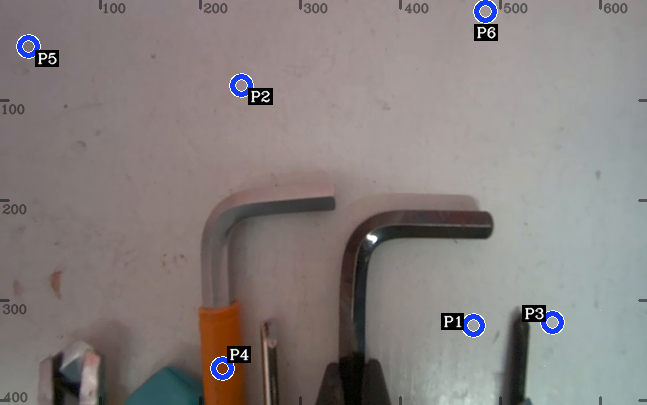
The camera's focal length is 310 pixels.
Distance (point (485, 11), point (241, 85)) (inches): 3.2
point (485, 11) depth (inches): 3.8
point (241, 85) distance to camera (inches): 4.0
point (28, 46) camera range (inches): 4.1
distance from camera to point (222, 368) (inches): 3.6
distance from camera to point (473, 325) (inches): 3.7
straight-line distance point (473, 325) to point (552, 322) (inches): 1.0
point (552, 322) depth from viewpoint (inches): 3.7
